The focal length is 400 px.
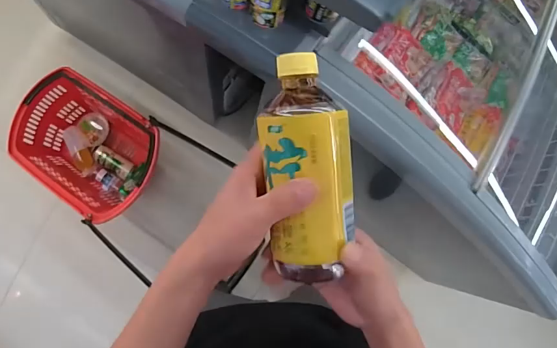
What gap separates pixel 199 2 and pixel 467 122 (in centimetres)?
98.6

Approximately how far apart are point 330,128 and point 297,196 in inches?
2.08

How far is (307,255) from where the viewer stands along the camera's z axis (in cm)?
29.3

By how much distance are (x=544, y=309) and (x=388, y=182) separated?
707 millimetres

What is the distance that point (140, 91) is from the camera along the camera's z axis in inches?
50.47

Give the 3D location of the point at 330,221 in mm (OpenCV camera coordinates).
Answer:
(37, 33, 283)

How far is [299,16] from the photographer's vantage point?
579 millimetres

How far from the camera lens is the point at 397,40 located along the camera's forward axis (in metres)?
1.134

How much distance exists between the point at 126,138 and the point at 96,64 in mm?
377

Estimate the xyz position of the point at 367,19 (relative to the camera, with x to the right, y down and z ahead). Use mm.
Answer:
(84, -149, 356)

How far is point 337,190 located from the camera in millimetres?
287

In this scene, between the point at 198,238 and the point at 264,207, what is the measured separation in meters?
0.063

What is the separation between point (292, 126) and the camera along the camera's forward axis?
275 millimetres

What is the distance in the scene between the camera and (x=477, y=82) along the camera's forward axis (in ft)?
4.346

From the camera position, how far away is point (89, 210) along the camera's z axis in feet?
3.392

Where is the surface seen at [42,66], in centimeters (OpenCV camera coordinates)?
(-101.2, -49.8, 148.2)

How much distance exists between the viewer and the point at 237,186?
1.005 feet

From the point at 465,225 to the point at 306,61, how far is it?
55.1 cm
